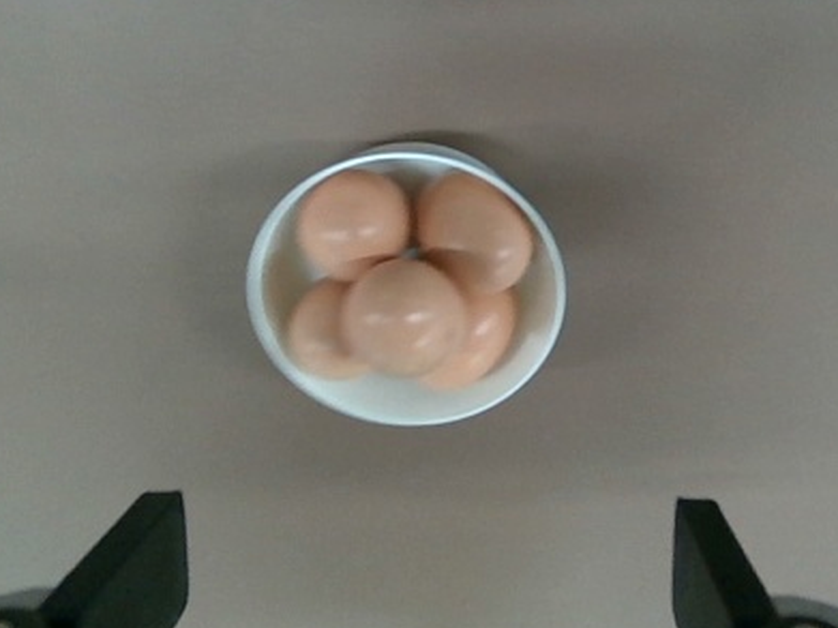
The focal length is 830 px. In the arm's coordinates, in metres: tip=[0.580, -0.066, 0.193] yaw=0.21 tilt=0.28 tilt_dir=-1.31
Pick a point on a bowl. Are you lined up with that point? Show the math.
Bowl: at (410, 401)
Spot straight below the gripper: (451, 214)
Offset right in the picture ≈ -0.020 m
Offset up in the picture ≈ -0.088 m
Picture right, in the arm's axes = (cos(yaw), sin(yaw)) = (cos(0.21), sin(0.21)) = (0.978, 0.208)
Picture up, in the arm's axes = (-sin(yaw), cos(yaw)) = (-0.208, 0.978)
Move = offset right · picture right + offset up · picture up = -0.020 · (0.978, 0.208) + (-0.088) · (-0.208, 0.978) = (-0.001, -0.090) m
New position = tip + move = (0.580, -0.066) + (-0.001, -0.090) = (0.579, -0.156) m
Length of the move = √((-0.001)² + (-0.090)²) = 0.090 m
Lined up (within 0.02 m)? 0.090 ≥ 0.02, so no
